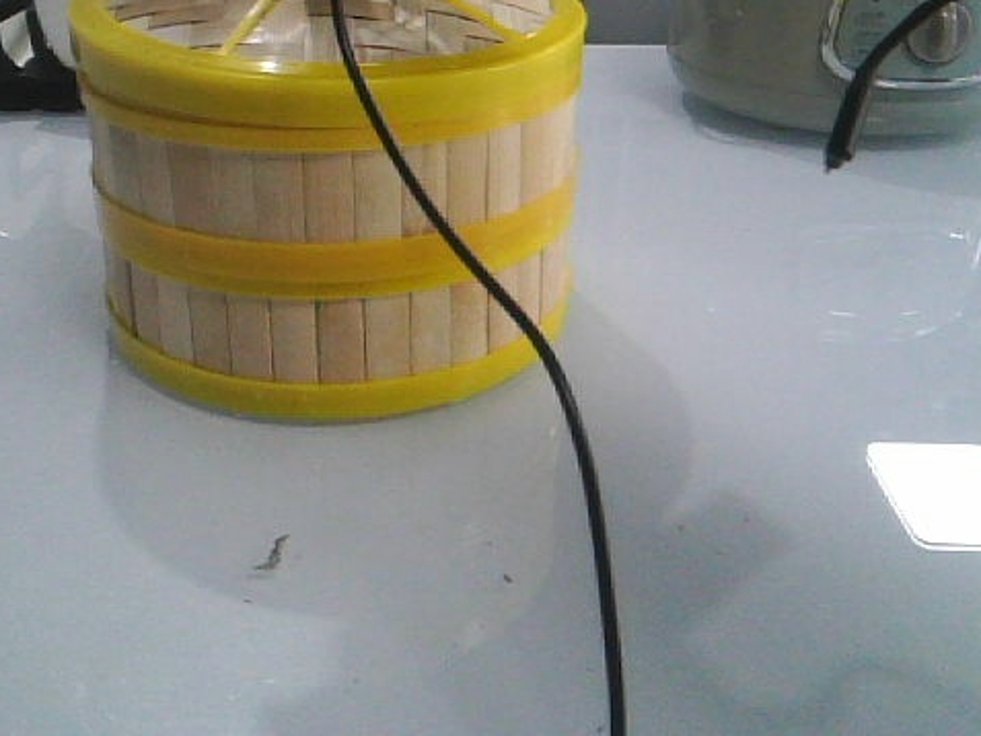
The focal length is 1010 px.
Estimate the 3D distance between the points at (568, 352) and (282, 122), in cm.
17.9
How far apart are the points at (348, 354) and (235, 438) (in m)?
0.057
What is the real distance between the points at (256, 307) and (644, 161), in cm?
37.1
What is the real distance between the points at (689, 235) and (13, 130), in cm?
49.2
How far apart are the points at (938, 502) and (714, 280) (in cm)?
17.6
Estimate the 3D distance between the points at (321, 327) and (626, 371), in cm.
14.1
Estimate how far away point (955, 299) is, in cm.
49.5
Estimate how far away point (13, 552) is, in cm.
33.9
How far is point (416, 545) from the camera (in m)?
0.342
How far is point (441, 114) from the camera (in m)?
0.362
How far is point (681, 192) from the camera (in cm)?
62.6
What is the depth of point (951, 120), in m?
0.658
